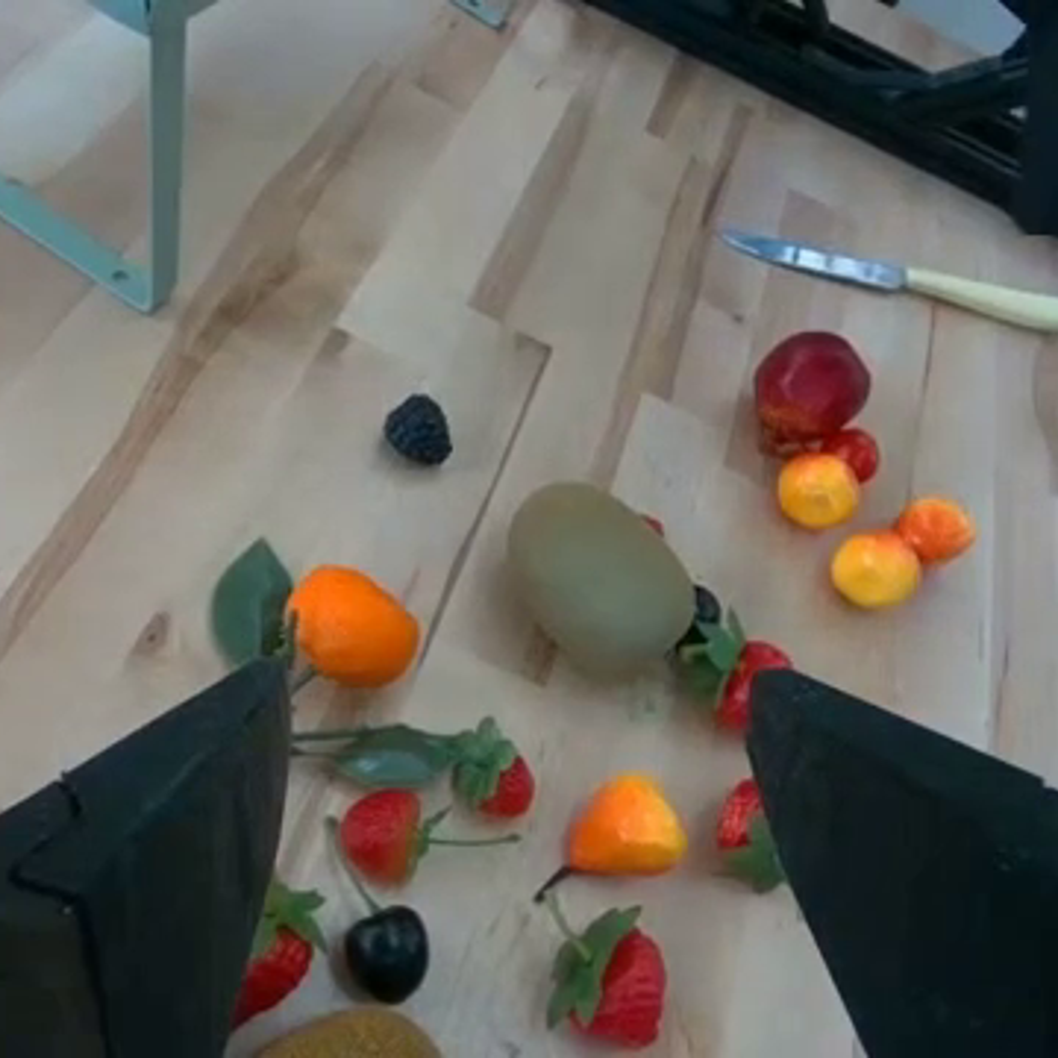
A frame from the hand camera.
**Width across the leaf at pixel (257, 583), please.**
32 mm

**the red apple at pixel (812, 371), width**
45 mm

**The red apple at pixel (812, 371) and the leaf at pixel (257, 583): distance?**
250 mm

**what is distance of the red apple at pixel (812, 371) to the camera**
402 mm

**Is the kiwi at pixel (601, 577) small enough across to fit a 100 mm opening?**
Yes

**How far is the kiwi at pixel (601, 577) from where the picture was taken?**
318 mm

